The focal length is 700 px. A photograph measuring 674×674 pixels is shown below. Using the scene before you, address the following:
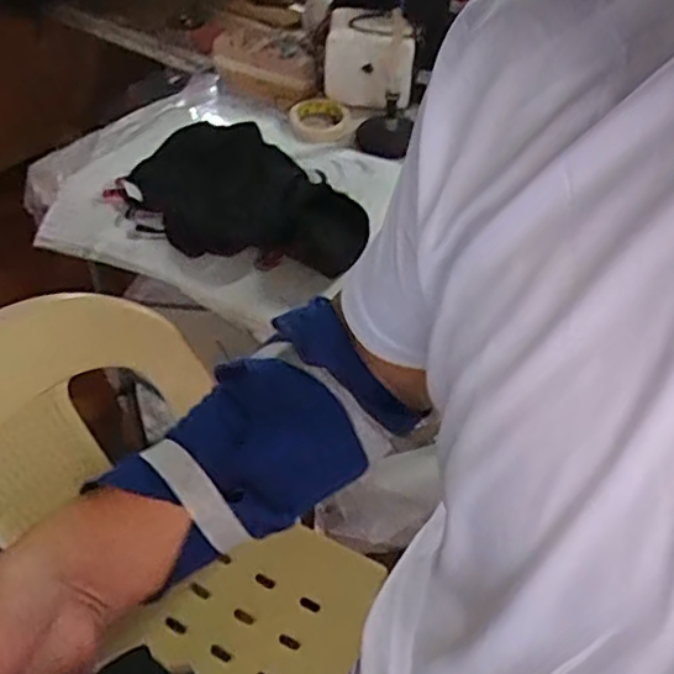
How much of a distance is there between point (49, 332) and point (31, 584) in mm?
494

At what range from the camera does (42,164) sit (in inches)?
42.53

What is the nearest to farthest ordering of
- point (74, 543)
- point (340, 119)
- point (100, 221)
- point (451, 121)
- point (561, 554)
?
point (561, 554) < point (451, 121) < point (74, 543) < point (100, 221) < point (340, 119)

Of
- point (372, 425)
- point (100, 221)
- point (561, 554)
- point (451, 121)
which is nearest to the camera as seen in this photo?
point (561, 554)

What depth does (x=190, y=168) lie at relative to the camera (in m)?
1.018

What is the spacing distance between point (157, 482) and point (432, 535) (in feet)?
0.627

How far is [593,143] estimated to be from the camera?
0.699 feet

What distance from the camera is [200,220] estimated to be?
956 millimetres

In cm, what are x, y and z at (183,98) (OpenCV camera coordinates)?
(-27.2, -42.2, 124.2)

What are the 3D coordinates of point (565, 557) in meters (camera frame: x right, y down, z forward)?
(0.075, 0.072, 0.229)

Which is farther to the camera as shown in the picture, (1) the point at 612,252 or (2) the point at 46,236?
(2) the point at 46,236

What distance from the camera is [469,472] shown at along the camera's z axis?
0.864 feet

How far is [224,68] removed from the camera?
1258 millimetres

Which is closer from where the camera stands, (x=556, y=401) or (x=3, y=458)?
(x=556, y=401)

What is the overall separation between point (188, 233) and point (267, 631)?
21.17 inches

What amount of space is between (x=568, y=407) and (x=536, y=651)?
0.107m

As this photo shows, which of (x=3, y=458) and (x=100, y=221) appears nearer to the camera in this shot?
(x=3, y=458)

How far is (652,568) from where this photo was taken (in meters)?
0.206

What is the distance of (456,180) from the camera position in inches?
10.46

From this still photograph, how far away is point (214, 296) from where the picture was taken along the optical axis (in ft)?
2.885

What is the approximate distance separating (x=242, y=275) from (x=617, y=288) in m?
0.728

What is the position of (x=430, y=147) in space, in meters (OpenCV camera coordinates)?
(0.037, -0.074, 0.276)

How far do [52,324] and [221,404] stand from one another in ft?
1.513
